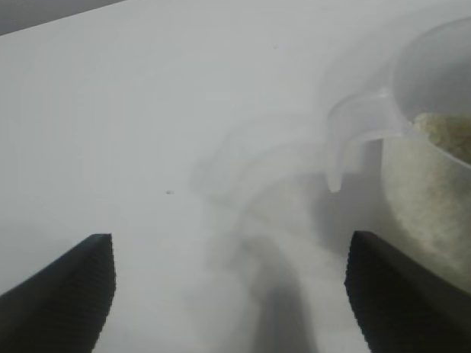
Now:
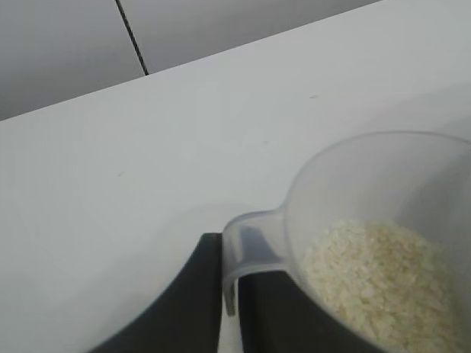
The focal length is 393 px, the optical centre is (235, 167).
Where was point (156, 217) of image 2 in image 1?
[165, 108]
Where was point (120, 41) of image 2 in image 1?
out of view
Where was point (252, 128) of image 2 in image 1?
[257, 34]
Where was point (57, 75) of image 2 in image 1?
out of view
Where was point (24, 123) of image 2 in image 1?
[38, 27]
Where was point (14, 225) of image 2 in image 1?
[35, 113]
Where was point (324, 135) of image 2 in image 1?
[324, 40]
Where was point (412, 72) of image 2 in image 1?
out of view
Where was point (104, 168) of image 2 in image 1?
[116, 68]
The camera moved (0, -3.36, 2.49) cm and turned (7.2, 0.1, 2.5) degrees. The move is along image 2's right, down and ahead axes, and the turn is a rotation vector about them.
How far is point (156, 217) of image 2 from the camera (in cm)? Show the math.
In image 1: (165, 108)
Lens distortion: small
With the camera's turn undone = (165, 108) rotated by (-7.2, -0.1, -2.5) degrees = (164, 161)
Shift in y = 161 - 217 = -56 px
Pixels from centre = 161 - 167 = -6 px
Depth = (focal length * move down - pixels from centre * move ahead) / shift = (393 * (-3.36) - (-6) * 2.49) / (-56) = (-1320.48 - (-14.94)) / (-56) = -1305.54 / (-56) = 23.3 cm
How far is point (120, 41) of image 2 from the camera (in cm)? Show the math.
In image 1: out of view, so can't triangulate
Depth by eye: about 38.3 cm
